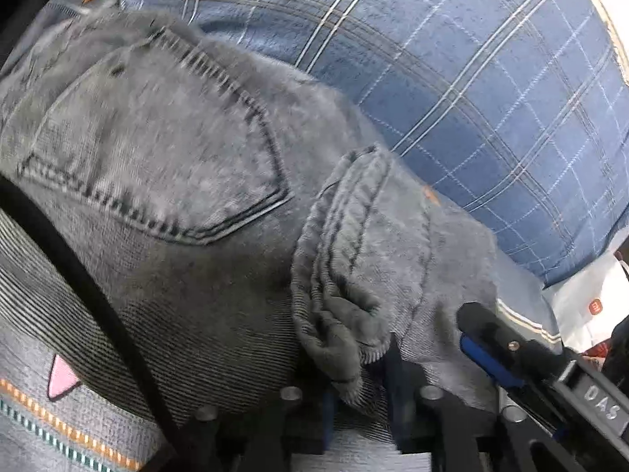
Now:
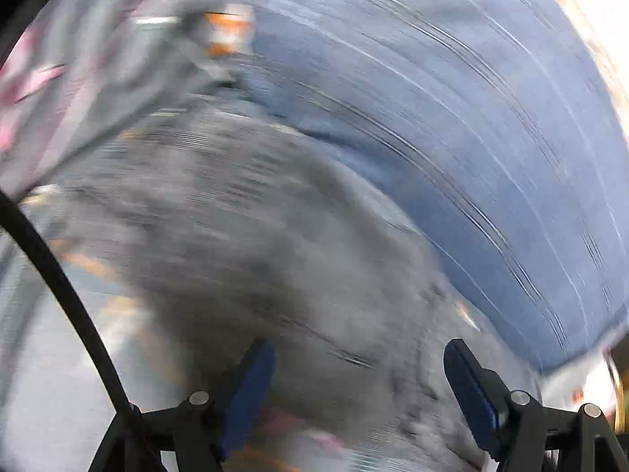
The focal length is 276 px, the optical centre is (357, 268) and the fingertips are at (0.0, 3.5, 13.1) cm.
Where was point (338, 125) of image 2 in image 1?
[227, 10]
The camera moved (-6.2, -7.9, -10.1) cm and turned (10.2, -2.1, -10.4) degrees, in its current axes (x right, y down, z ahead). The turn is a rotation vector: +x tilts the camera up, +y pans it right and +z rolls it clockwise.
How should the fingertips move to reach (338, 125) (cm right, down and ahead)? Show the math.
In image 1: (227, 10)
Lens distortion: too large to triangulate
Depth ≈ 30.1 cm
Right of the camera ≈ -2.2 cm
Down from the camera ≈ -17.3 cm
From the fingertips = (right, down, depth) − fingertips = (-2.2, -17.3, 30.1) − (0.0, 3.5, 13.1) = (-2.2, -20.8, 17.0) cm
Between the fingers? no
